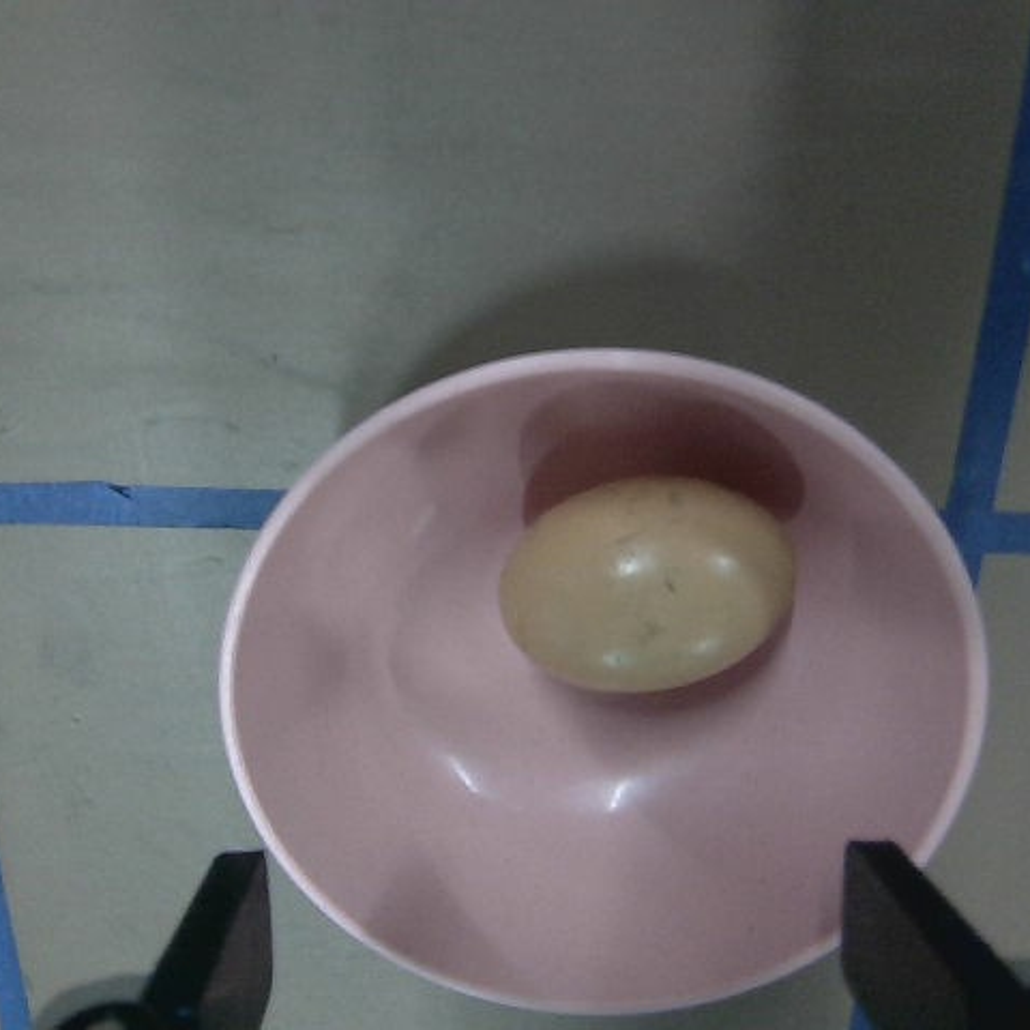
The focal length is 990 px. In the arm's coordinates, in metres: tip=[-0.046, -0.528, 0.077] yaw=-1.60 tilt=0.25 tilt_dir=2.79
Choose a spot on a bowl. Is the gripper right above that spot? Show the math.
Bowl: at (548, 846)
Going straight down, the gripper lands at: (550, 662)
Gap right in the picture ≈ 0.000 m
Gap up in the picture ≈ -0.037 m
Picture right, in the arm's axes = (cos(yaw), sin(yaw)) = (cos(-1.60), sin(-1.60)) = (-0.029, -1.000)
Picture up, in the arm's axes = (-sin(yaw), cos(yaw)) = (1.000, -0.029)
Move = gap right × picture right + gap up × picture up = 0.000 × (-0.029, -1.000) + (-0.037) × (1.000, -0.029) = (-0.037, 0.001) m
Target = tip + move = (-0.046, -0.528) + (-0.037, 0.001) = (-0.083, -0.527) m
Distance to move = √((-0.037)² + 0.001²) = 0.037 m
Lined up (within 0.02 m)? 0.037 ≥ 0.02, so no
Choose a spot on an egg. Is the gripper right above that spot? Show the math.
Egg: at (649, 580)
Going straight down, the gripper lands at: (550, 662)
Gap right in the picture ≈ 0.019 m
Gap up in the picture ≈ 0.032 m
Picture right, in the arm's axes = (cos(yaw), sin(yaw)) = (cos(-1.60), sin(-1.60)) = (-0.029, -1.000)
Picture up, in the arm's axes = (-sin(yaw), cos(yaw)) = (1.000, -0.029)
Move = gap right × picture right + gap up × picture up = 0.019 × (-0.029, -1.000) + 0.032 × (1.000, -0.029) = (0.031, -0.020) m
Target = tip + move = (-0.046, -0.528) + (0.031, -0.020) = (-0.015, -0.548) m
Distance to move = √(0.031² + (-0.020)²) = 0.037 m
Lined up (within 0.02 m)? 0.037 ≥ 0.02, so no
